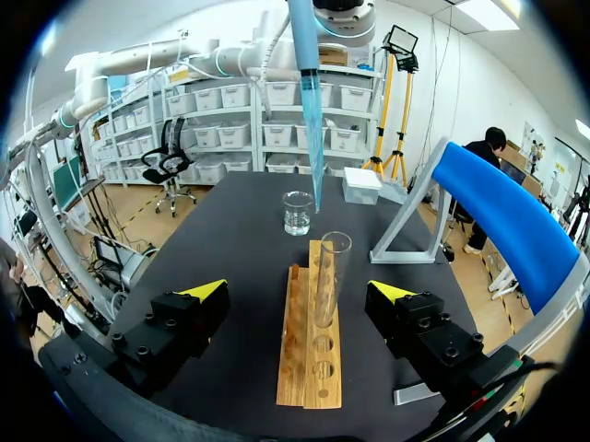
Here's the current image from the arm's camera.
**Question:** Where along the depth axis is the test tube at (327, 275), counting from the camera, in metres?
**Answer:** 0.14 meters

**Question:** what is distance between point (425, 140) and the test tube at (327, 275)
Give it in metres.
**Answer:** 2.60 meters

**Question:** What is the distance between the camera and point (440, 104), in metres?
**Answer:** 1.68 meters

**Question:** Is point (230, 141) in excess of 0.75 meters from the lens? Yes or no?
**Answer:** yes

